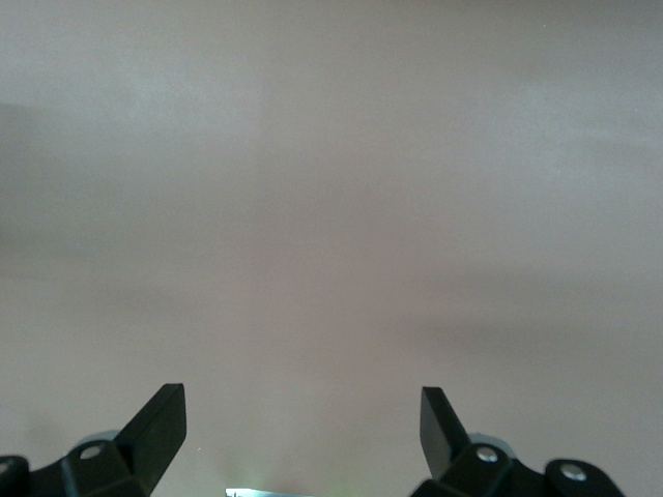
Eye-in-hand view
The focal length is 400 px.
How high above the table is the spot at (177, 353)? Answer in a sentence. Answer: It's 0 mm up.
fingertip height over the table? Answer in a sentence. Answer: The tips are 427 mm up.
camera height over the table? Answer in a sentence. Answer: It's 575 mm up.
